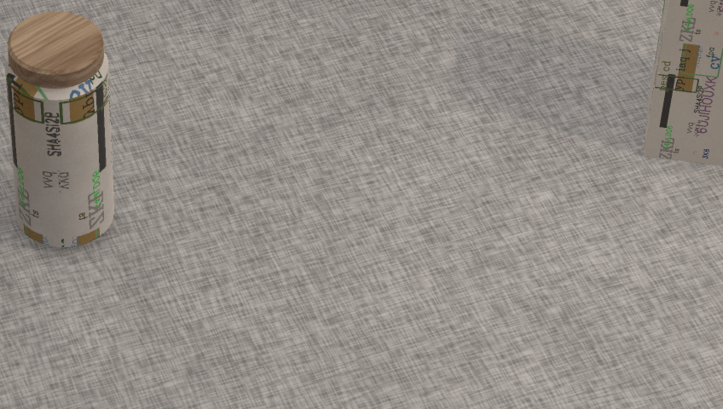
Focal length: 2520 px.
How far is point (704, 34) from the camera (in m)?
1.601
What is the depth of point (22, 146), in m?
1.541
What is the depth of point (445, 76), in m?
1.730
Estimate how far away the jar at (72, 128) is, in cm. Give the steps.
True size ≈ 6.1 cm
Opposite edges: (10, 131), (110, 127)
Size in pixels = √((110 - 10)² + (131 - 127)²) = 100 px
Distance from the camera = focal length × true size / size in pixels = 2520 × 6.1 / 100 = 153.7 cm
